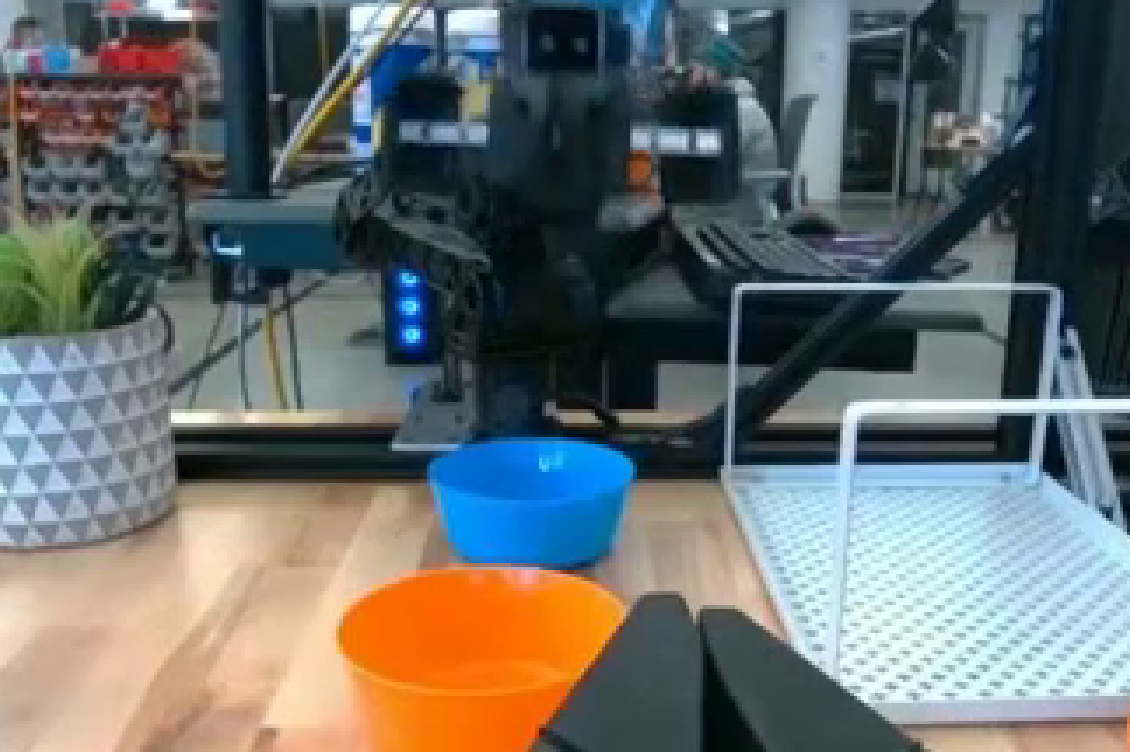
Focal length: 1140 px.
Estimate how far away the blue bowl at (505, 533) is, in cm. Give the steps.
Actual span ≈ 10.0 cm
Edges: (439, 501), (624, 501)
Apparent span = 624 − 439 = 185 px
Distance from the camera = focal length × actual span / apparent span = 1140 × 10.0 / 185 = 61.6 cm
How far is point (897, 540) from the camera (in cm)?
65.4
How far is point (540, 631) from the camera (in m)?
0.521
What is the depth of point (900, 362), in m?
0.942
